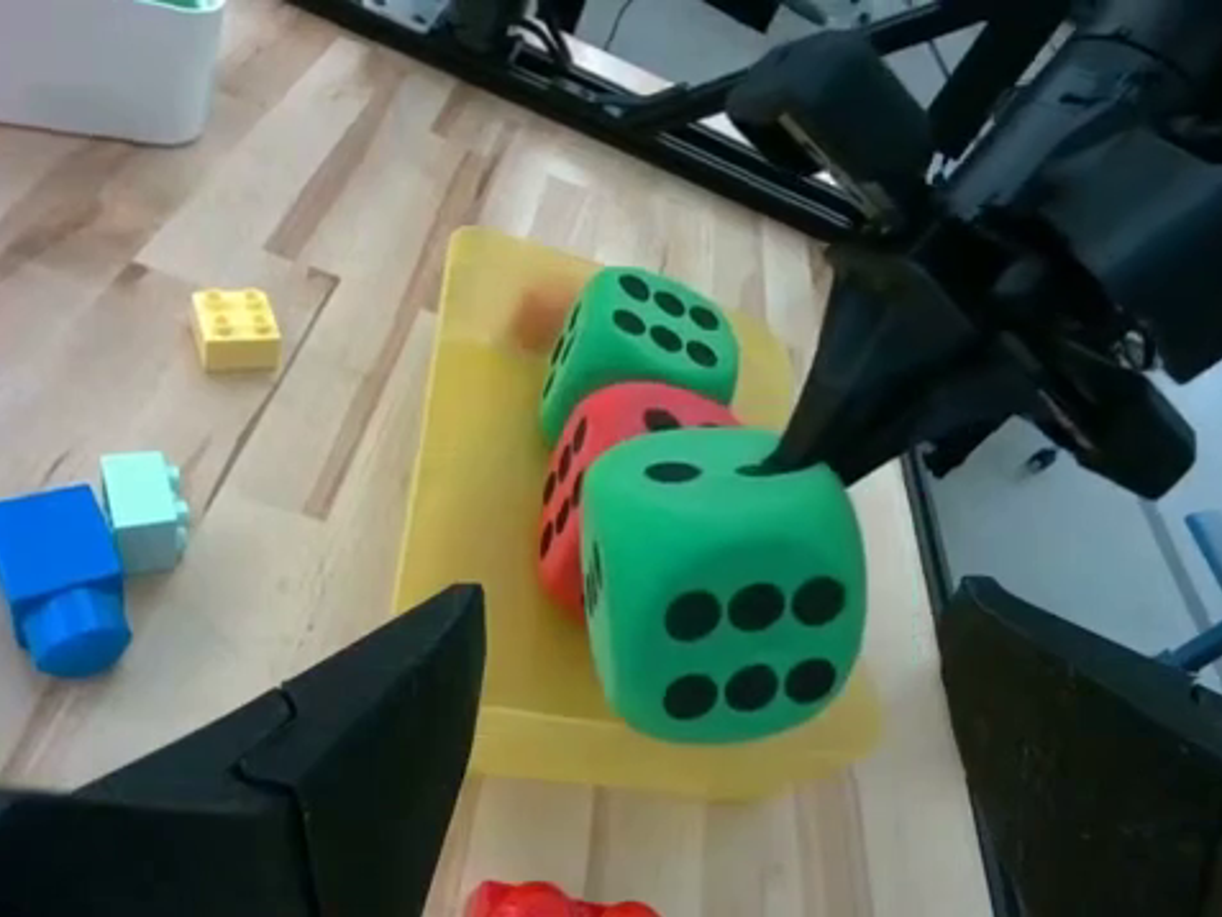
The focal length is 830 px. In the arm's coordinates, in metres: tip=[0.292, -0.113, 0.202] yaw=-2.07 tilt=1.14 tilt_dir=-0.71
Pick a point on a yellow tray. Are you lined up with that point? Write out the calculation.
Yellow tray: pixel (554, 738)
Going straight down, the gripper lands: below the image
Gap right in the image ≈ 0.042 m
Gap up in the image ≈ 0.070 m
Image right, in the arm's axes = (cos(yaw), sin(yaw)) = (cos(-2.07), sin(-2.07)) = (-0.479, -0.878)
Image up, in the arm's axes = (-sin(yaw), cos(yaw)) = (0.878, -0.479)
Move = gap right · image right + gap up · image up = 0.042 · (-0.479, -0.878) + 0.070 · (0.878, -0.479) = (0.041, -0.070) m
Target = tip + move = (0.292, -0.113) + (0.041, -0.070) = (0.333, -0.183) m
Distance to move = √(0.041² + (-0.070)²) = 0.081 m
Lined up (within 0.02 m)? 0.081 ≥ 0.02, so no
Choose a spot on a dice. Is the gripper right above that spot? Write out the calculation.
Dice: pixel (723, 549)
Going straight down, the gripper lands: below the image
Gap right in the image ≈ 0.053 m
Gap up in the image ≈ 0.083 m
Image right, in the arm's axes = (cos(yaw), sin(yaw)) = (cos(-2.07), sin(-2.07)) = (-0.479, -0.878)
Image up, in the arm's axes = (-sin(yaw), cos(yaw)) = (0.878, -0.479)
Move = gap right · image right + gap up · image up = 0.053 · (-0.479, -0.878) + 0.083 · (0.878, -0.479) = (0.047, -0.086) m
Target = tip + move = (0.292, -0.113) + (0.047, -0.086) = (0.339, -0.199) m
Distance to move = √(0.047² + (-0.086)²) = 0.098 m
Lined up (within 0.02 m)? 0.098 ≥ 0.02, so no
